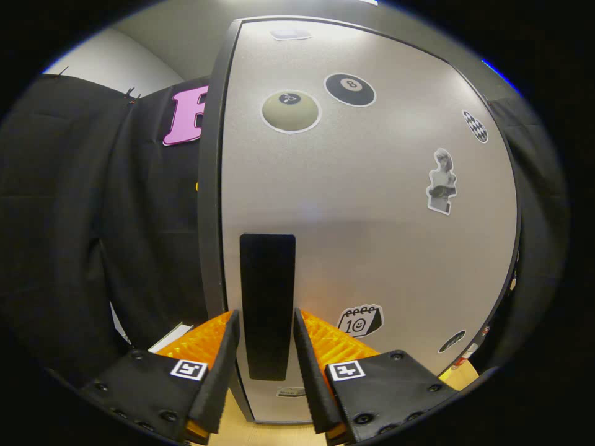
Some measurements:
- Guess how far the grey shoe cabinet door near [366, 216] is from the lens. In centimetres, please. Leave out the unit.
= 14.4
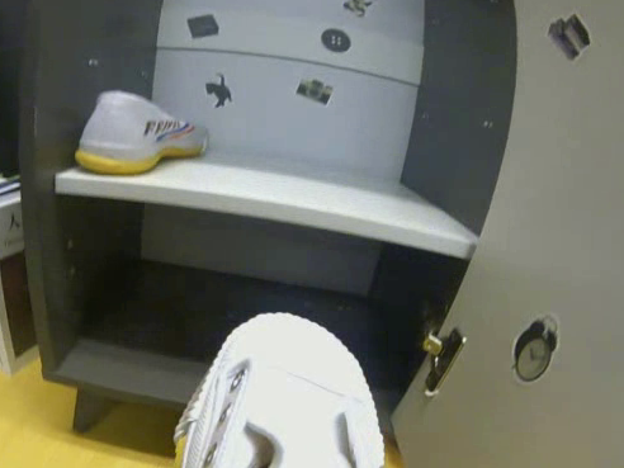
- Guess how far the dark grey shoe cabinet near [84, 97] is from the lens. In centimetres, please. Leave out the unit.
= 30.3
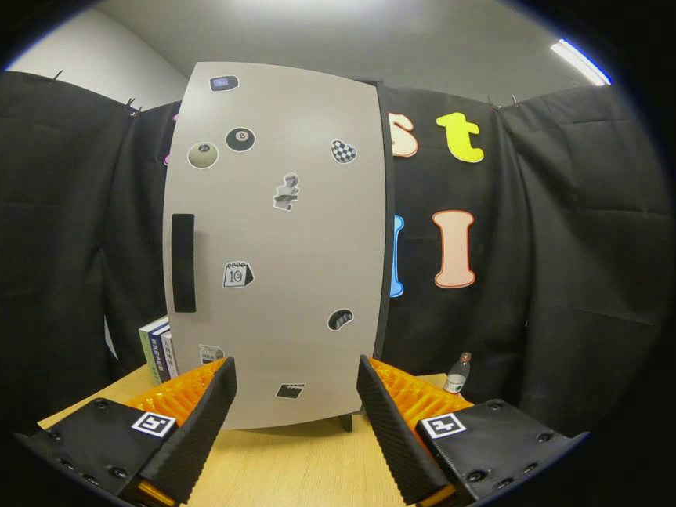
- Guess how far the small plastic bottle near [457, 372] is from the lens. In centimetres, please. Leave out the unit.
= 57.6
